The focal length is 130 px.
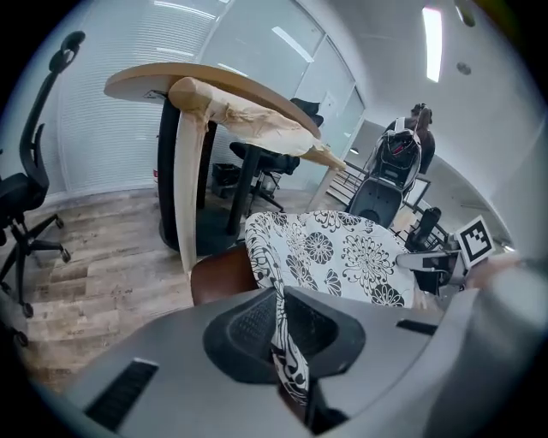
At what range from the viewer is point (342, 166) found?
12.33 inches

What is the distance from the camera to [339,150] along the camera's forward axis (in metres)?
2.43

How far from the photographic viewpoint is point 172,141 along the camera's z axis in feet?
1.25

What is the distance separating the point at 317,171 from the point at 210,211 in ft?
7.36

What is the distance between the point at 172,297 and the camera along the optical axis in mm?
435

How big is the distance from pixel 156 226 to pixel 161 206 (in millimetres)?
283

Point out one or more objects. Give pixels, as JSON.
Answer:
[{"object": "cushion", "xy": [337, 256]}, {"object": "brown chair seat", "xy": [218, 275]}]

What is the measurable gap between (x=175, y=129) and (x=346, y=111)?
274.8 cm

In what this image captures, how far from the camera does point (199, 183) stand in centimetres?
85.8

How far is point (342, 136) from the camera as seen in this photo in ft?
7.17

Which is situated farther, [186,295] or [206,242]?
[206,242]

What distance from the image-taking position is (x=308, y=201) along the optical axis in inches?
82.29

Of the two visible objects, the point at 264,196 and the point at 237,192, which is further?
the point at 264,196

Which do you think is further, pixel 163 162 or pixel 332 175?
pixel 163 162

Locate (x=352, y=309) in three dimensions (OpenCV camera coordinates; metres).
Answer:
(0.049, 0.056, 0.064)

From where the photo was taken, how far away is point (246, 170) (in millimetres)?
633

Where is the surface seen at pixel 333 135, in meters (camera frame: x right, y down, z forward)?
(1.084, -1.564, 2.022)

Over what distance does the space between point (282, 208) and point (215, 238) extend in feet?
2.49
